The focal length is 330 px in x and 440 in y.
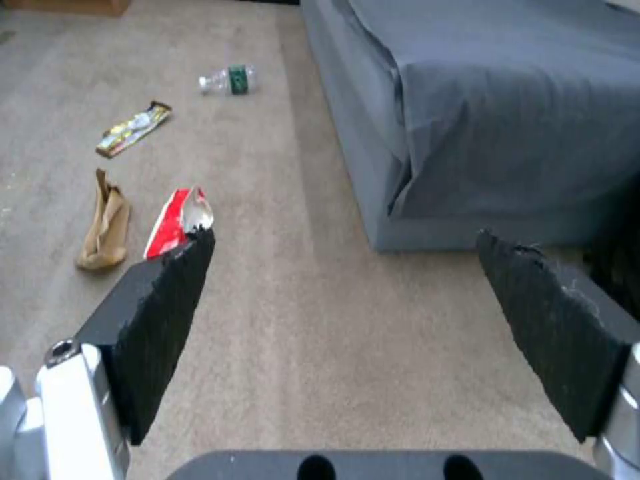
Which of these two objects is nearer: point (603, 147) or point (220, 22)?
point (603, 147)

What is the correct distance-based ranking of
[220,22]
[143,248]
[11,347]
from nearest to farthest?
[11,347] < [143,248] < [220,22]

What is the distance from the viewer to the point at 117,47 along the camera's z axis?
3.802 ft

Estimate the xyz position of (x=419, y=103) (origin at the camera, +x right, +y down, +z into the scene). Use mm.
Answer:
(135, -142, 449)

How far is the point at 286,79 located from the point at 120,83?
0.523m

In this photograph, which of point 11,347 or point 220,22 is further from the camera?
point 220,22

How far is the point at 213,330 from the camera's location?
52.0 cm

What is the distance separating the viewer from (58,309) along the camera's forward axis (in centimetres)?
51.4

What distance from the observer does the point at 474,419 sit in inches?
18.66

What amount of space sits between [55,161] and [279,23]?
1086mm

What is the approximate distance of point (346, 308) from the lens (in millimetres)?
572

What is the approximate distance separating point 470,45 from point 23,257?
813mm

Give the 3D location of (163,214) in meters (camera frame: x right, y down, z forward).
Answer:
(-0.314, -0.038, 0.639)

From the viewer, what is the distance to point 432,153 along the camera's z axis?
473mm

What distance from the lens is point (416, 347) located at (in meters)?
0.537

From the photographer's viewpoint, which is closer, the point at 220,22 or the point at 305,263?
the point at 305,263

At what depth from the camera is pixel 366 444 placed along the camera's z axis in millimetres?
441

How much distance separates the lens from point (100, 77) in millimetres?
1006

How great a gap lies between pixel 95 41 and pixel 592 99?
1465 millimetres

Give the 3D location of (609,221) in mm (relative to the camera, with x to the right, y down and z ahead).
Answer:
(581, -29, 650)

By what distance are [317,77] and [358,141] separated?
1.799ft

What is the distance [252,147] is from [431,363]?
1.950 ft

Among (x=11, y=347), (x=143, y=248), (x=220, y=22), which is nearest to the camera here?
(x=11, y=347)
